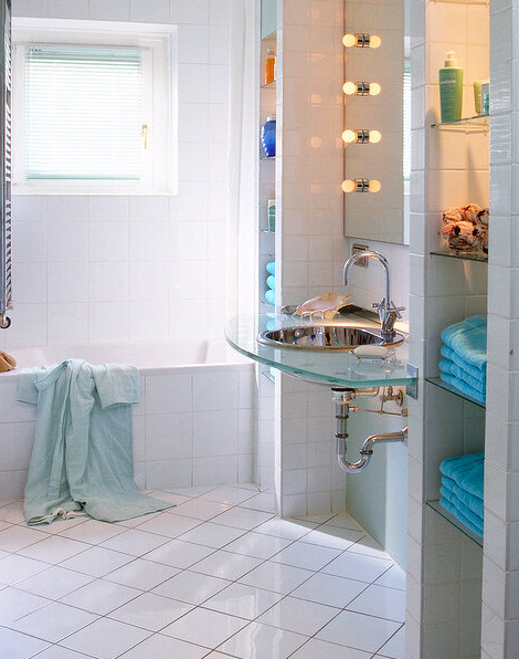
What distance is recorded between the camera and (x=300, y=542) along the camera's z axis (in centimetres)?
322

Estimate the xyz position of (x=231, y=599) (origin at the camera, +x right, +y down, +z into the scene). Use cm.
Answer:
(-8, 84, 279)

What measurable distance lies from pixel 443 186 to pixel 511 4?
22.9 inches

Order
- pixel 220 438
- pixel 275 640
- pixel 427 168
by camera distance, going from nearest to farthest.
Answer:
pixel 427 168, pixel 275 640, pixel 220 438

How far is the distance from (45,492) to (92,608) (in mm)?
936

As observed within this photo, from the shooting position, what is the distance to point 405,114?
2.66m

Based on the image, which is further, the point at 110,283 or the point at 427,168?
the point at 110,283

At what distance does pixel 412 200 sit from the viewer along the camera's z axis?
6.89 feet

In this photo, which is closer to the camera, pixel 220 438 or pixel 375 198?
pixel 375 198

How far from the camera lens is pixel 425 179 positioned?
203 cm

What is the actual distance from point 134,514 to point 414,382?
5.75ft

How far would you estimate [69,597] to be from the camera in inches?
112

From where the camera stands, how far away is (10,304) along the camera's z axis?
381 cm

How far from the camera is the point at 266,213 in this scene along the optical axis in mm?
3576

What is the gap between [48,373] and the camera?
11.9ft

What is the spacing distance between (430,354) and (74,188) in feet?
8.99

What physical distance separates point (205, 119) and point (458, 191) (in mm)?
2493

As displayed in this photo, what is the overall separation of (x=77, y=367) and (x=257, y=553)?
1109 mm

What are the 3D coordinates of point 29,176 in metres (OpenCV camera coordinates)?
(-1.17, -0.78, 4.31)

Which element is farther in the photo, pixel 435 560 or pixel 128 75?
pixel 128 75

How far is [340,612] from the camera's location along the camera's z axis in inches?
106

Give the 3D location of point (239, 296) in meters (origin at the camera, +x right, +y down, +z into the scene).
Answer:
(-0.09, -0.16, 3.93)

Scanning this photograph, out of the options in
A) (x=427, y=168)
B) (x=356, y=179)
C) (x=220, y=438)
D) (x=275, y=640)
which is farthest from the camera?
(x=220, y=438)
